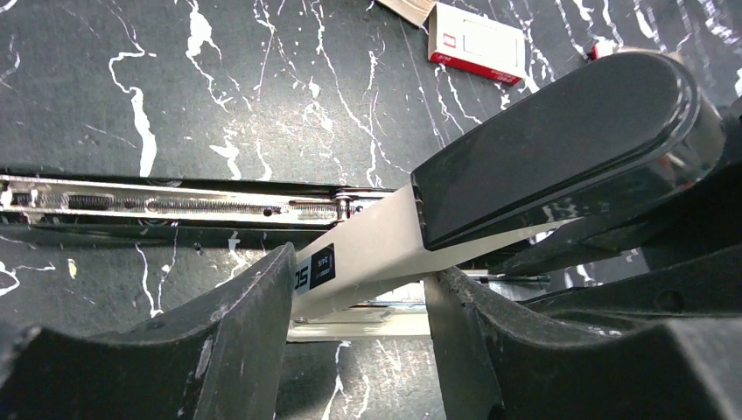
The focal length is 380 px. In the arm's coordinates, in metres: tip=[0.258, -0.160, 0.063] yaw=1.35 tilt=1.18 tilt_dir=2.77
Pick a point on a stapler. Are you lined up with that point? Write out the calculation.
Stapler: pixel (367, 249)
Going straight down, the gripper lands at: (358, 258)
Offset right in the picture ≈ -0.007 m, ignoring height (the point only appears right of the landing spot because of the viewpoint)
Offset up in the picture ≈ -0.002 m
Picture right, in the arm's axes = (cos(yaw), sin(yaw)) = (cos(1.35), sin(1.35)) = (0.219, 0.976)
Picture up, in the arm's axes = (-sin(yaw), cos(yaw)) = (-0.976, 0.219)
Move = offset right · picture right + offset up · picture up = -0.007 · (0.219, 0.976) + (-0.002) · (-0.976, 0.219) = (0.000, -0.007) m
New position = tip + move = (0.258, -0.160) + (0.000, -0.007) = (0.258, -0.167) m
Length of the move = √(0.000² + (-0.007)²) = 0.007 m
Lined up (within 0.02 m)? 0.007 < 0.02, so yes
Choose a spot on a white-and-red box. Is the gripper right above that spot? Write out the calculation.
White-and-red box: pixel (477, 39)
Going straight down, the gripper lands at: (358, 258)
Offset right in the picture ≈ 0.095 m
Offset up in the picture ≈ 0.157 m
Picture right, in the arm's axes = (cos(yaw), sin(yaw)) = (cos(1.35), sin(1.35)) = (0.219, 0.976)
Picture up, in the arm's axes = (-sin(yaw), cos(yaw)) = (-0.976, 0.219)
Move = offset right · picture right + offset up · picture up = 0.095 · (0.219, 0.976) + 0.157 · (-0.976, 0.219) = (-0.132, 0.127) m
New position = tip + move = (0.258, -0.160) + (-0.132, 0.127) = (0.126, -0.033) m
Length of the move = √((-0.132)² + 0.127²) = 0.183 m
Lined up (within 0.02 m)? 0.183 ≥ 0.02, so no
